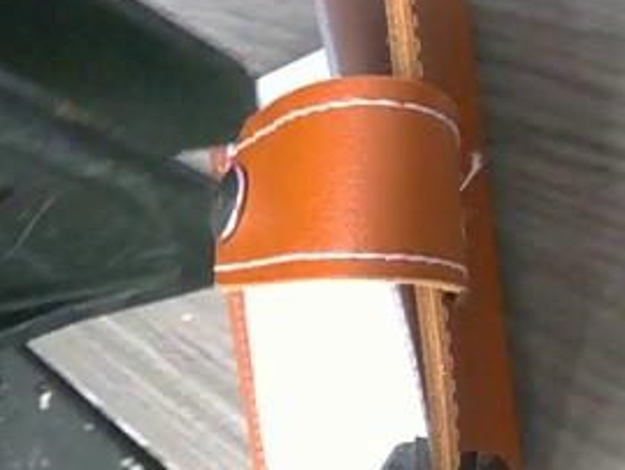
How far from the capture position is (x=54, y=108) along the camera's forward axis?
0.140 m

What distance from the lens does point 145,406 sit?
302 mm

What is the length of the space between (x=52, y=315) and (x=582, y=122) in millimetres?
95

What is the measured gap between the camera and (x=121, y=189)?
14.2cm

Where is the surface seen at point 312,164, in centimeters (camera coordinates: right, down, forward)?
(0.0, -0.7, 11.0)

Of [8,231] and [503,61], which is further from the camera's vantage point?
[503,61]

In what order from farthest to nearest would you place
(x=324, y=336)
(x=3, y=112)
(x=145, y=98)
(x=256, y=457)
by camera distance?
(x=256, y=457) > (x=324, y=336) > (x=145, y=98) > (x=3, y=112)

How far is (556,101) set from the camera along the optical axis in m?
0.182

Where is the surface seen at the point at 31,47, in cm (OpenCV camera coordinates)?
(-4.3, -2.9, 17.1)

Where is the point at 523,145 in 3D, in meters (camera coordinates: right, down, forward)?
(0.040, -0.017, 0.189)

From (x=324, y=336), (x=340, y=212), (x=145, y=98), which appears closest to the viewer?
(x=340, y=212)

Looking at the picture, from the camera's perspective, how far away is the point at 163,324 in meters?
0.290

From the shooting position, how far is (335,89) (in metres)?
0.110

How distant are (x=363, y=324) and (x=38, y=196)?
8.0 centimetres

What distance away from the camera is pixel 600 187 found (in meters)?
0.176

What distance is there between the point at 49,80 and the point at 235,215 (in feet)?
0.222

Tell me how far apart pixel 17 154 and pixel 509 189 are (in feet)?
0.304

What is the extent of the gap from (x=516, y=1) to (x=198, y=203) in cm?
8.0

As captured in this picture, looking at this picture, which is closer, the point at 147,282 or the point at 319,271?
the point at 319,271

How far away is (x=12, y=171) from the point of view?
0.138m

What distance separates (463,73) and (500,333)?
0.049 metres

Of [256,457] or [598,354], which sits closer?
[598,354]

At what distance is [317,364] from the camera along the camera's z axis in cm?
21.3
